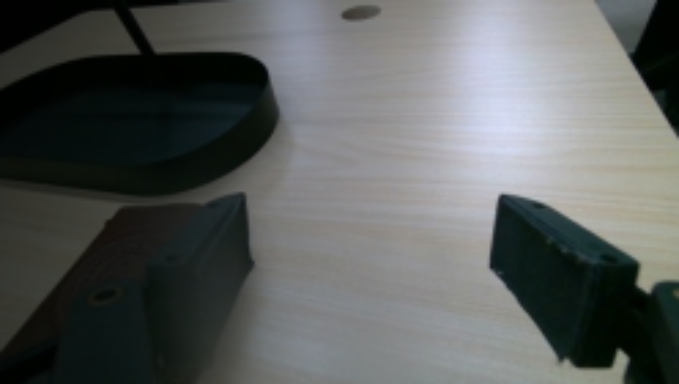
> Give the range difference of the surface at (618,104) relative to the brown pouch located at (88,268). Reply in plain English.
The front-to-back separation from the brown pouch located at (88,268) back to the surface at (618,104) is 6.6 cm.
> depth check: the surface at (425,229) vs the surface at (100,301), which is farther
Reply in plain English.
Comparing how far the surface at (425,229) and the surface at (100,301) are from the camera, the farther is the surface at (425,229).
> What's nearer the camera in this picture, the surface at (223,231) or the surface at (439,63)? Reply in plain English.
Of the surface at (223,231) and the surface at (439,63), nearest the camera position is the surface at (223,231).
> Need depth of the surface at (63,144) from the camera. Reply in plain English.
The photo places the surface at (63,144) at a depth of 30.6 cm.
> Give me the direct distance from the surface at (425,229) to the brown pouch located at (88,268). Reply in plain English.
The Euclidean distance from the surface at (425,229) to the brown pouch located at (88,268) measures 17.2 cm.
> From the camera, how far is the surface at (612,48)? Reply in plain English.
The z-distance from the camera to the surface at (612,48) is 28.4 cm.
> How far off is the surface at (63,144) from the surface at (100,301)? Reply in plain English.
distance from the surface at (100,301) to the surface at (63,144) is roughly 32.2 cm
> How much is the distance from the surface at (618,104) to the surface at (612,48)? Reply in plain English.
distance from the surface at (618,104) to the surface at (612,48) is roughly 8.3 cm
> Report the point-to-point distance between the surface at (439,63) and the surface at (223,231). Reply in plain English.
The surface at (223,231) lies at a distance from the surface at (439,63) of about 28.2 cm.
